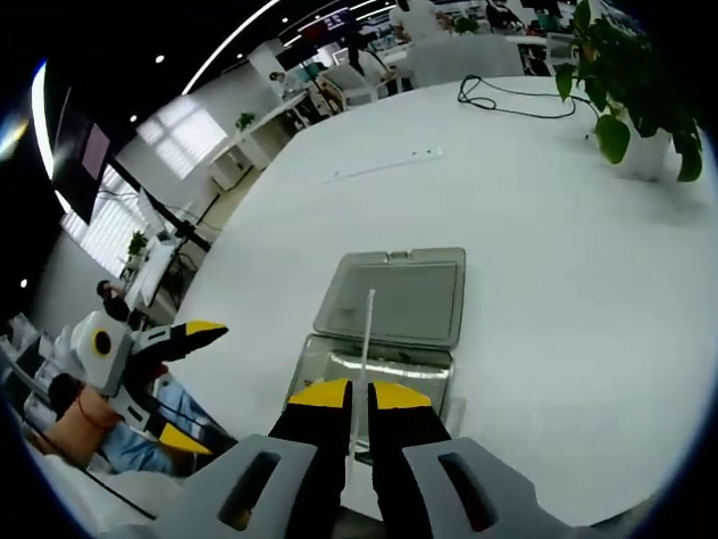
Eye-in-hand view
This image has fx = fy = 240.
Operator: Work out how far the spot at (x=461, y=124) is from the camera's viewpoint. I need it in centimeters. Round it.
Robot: 46 centimeters
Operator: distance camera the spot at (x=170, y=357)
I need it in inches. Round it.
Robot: 7 inches
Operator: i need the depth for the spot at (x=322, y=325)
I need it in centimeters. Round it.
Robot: 27 centimeters
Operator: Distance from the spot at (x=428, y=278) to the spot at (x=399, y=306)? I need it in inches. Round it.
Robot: 2 inches
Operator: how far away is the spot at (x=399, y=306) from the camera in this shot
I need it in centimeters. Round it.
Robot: 25 centimeters
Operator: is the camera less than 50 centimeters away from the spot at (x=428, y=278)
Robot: yep
